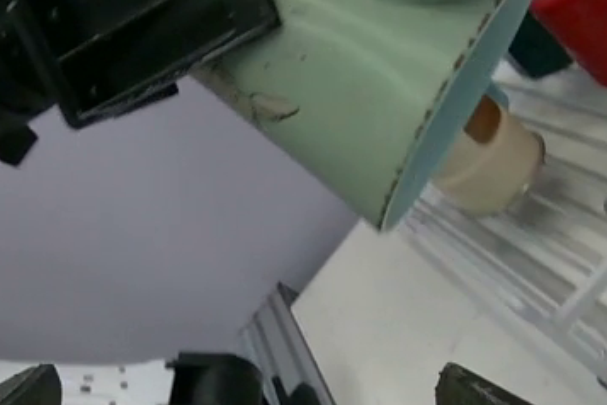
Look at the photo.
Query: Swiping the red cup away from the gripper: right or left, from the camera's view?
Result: Right
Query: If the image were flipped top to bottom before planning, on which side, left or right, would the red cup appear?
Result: Right
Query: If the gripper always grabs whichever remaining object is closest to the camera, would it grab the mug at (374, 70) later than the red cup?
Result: No
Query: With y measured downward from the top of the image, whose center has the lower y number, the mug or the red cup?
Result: The red cup
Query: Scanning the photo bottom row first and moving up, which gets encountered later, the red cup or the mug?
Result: The red cup
